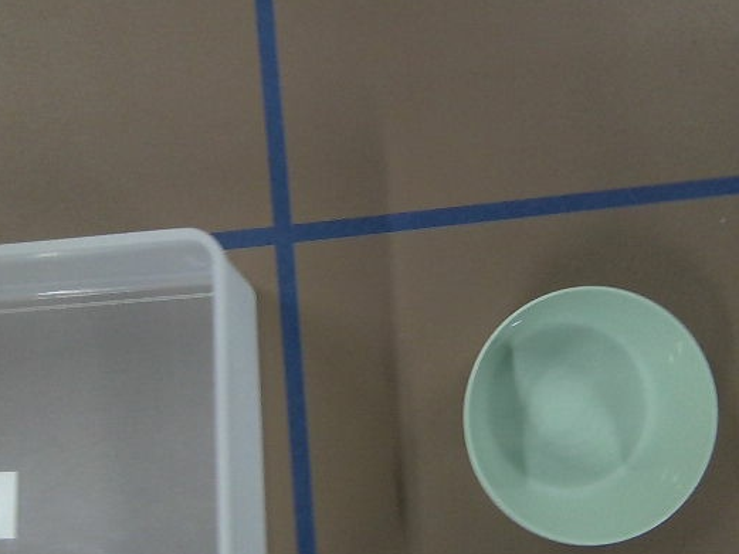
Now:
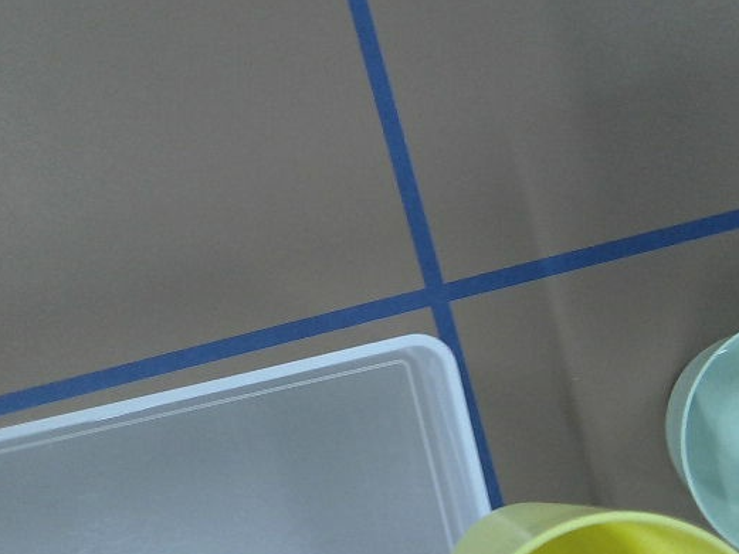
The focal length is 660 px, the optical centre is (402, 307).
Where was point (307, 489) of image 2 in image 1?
[110, 410]
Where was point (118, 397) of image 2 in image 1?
out of view
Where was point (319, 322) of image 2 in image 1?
hidden
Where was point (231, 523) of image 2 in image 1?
[39, 430]
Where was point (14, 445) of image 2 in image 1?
out of view
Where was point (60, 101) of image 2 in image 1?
out of view
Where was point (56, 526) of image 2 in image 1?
out of view
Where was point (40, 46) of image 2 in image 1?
out of view
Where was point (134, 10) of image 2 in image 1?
out of view
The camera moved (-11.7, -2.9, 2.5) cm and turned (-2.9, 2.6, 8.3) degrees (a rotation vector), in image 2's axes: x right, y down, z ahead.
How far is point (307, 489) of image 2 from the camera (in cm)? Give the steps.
Same point in image 1: (110, 410)
Lens distortion: small
Without the rotation = (110, 410) rotated by (2.9, -2.6, -8.3) degrees = (92, 422)
Parallax in x = 92 - 307 = -215 px
Pixels from centre = 92 - 402 = -310 px
Depth = (focal length × move right - pixels from centre × move ahead) / parallax = (660 × (-11.7) - (-310) × 2.5) / (-215) = (-7722 - (-775)) / (-215) = -6947 / (-215) = 32.3 cm
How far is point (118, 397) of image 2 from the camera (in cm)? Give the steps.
Same point in image 1: out of view, so can't triangulate
Estimated depth ≈ 32.3 cm
